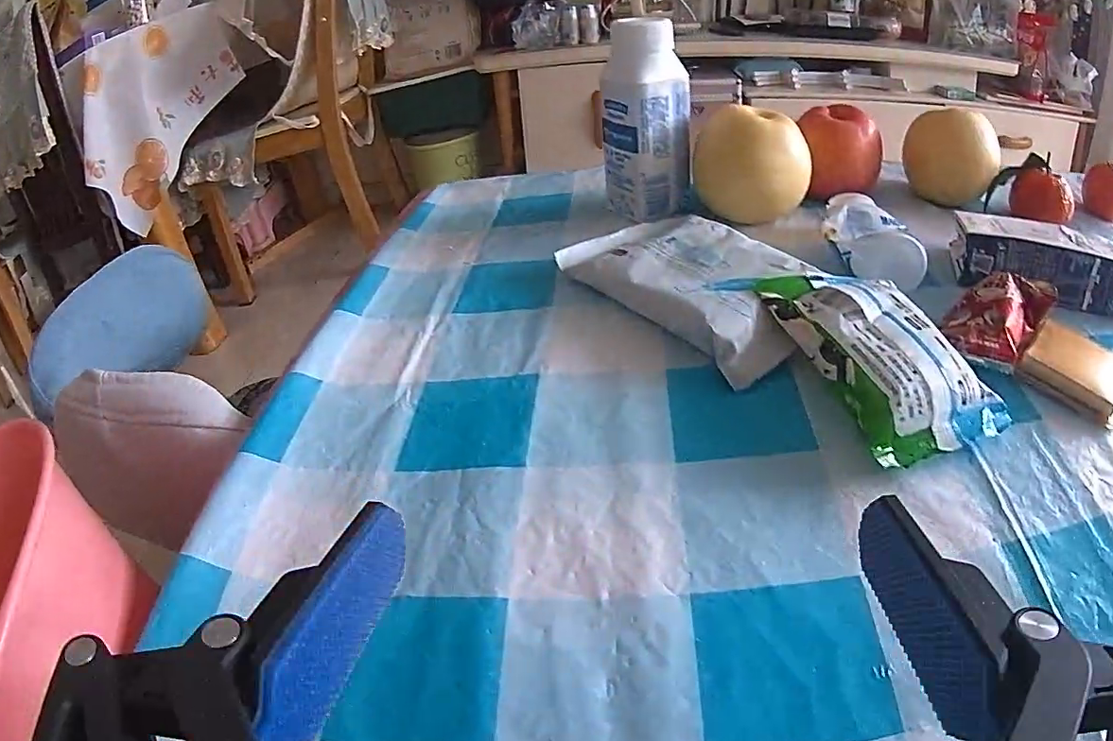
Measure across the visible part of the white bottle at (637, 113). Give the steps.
True size ≈ 5.8 cm
Endpoints: (600, 115), (690, 112)
Size in pixels = √((690 − 600)² + (115 − 112)²) = 90 px
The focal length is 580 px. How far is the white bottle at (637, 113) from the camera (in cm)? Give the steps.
Distance = focal length × true size ÷ size in pixels = 580 × 5.8 ÷ 90 = 37.4 cm
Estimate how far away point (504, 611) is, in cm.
16.5
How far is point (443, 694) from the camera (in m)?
0.140
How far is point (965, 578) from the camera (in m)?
0.079
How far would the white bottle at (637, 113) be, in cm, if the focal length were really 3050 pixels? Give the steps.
Distance = focal length × true size ÷ size in pixels = 3050 × 5.8 ÷ 90 = 196.6 cm
